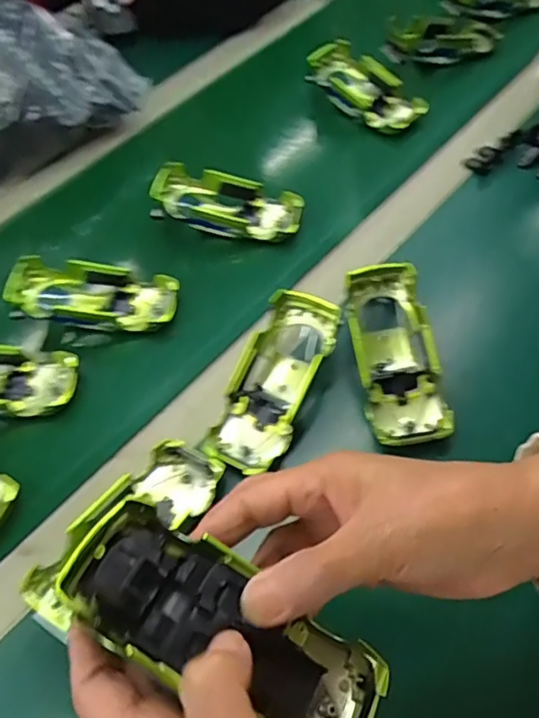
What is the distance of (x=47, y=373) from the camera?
0.452 meters

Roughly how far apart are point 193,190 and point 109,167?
17.4 cm

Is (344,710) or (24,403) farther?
(24,403)

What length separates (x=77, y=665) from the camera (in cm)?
22.5

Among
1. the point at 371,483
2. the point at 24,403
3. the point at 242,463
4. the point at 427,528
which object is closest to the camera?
the point at 427,528

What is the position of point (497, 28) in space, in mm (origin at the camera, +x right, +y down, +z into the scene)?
(275, -399, 676)

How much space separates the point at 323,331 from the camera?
0.415m

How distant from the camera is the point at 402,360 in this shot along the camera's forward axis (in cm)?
41.9

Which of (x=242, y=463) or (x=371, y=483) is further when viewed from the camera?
(x=242, y=463)

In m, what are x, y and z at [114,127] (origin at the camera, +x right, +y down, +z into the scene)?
(-0.174, -0.259, 0.628)

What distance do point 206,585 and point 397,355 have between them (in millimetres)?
245

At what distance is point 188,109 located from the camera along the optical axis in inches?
30.09

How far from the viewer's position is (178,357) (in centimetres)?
47.8

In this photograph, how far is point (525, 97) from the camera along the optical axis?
60.9cm

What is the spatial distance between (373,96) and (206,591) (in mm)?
556

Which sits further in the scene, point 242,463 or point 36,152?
point 36,152

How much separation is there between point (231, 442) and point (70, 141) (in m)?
0.414

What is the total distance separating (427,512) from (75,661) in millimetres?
153

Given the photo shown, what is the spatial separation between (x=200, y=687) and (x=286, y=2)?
82.3 centimetres

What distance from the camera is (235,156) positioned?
81.2 centimetres

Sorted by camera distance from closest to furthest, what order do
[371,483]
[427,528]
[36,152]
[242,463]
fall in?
[427,528] < [371,483] < [242,463] < [36,152]

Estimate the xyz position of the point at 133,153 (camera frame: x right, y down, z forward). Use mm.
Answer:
(-163, -245, 670)

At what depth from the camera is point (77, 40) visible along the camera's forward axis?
1.955 ft
